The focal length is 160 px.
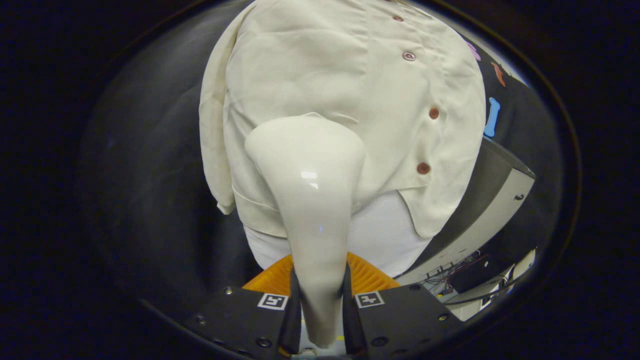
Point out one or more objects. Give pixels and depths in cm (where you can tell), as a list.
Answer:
- garment steamer (310, 200)
- cream shirt (350, 80): 10.8 cm
- white undershirt (380, 240): 21.4 cm

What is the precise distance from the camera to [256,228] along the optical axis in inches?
7.66

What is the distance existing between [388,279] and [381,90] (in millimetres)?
174

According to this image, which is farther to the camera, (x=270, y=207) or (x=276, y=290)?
(x=270, y=207)

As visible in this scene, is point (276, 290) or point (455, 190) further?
point (455, 190)

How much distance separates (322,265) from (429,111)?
0.188m

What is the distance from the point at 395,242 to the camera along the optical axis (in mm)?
219

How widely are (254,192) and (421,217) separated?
8.63 inches

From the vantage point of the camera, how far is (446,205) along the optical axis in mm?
191

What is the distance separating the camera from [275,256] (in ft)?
0.758

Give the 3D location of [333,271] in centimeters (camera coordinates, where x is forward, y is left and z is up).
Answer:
(9.5, -0.6, -6.9)

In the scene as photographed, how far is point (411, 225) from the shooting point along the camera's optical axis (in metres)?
0.205

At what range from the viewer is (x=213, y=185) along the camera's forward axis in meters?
0.166

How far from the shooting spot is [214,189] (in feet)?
0.554

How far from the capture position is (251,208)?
0.176m

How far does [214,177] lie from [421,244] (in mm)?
343

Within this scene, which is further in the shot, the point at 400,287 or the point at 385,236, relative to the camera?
the point at 385,236

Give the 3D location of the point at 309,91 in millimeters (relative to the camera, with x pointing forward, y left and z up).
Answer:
(110, 12, 86)
